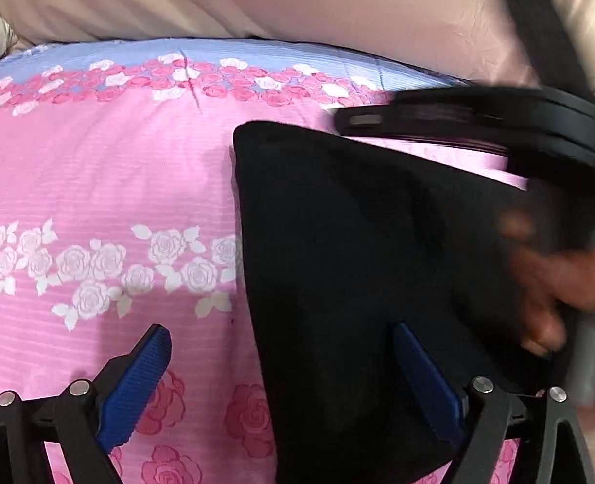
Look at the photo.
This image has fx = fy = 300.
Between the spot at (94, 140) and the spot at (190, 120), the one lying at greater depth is the spot at (190, 120).
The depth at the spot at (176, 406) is 12.0 centimetres.
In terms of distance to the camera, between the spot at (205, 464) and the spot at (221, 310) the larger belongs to the spot at (221, 310).
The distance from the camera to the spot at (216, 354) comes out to 14.1 centimetres.
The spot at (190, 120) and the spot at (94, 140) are 9.1 centimetres apart.
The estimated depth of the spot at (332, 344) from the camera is 14.2 centimetres.
